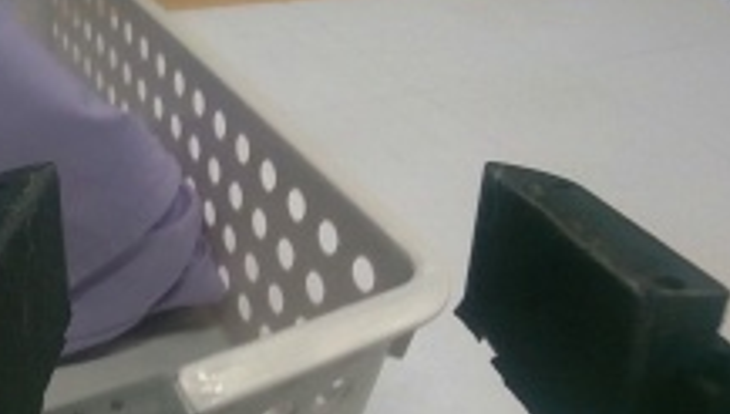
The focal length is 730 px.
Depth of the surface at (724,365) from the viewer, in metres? 0.082 metres
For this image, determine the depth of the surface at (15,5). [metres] 0.331 metres
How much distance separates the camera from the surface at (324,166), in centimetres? 18.4 centimetres
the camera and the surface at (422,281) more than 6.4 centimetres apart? yes
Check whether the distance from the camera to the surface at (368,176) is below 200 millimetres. no
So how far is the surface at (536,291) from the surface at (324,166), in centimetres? 9.3 centimetres
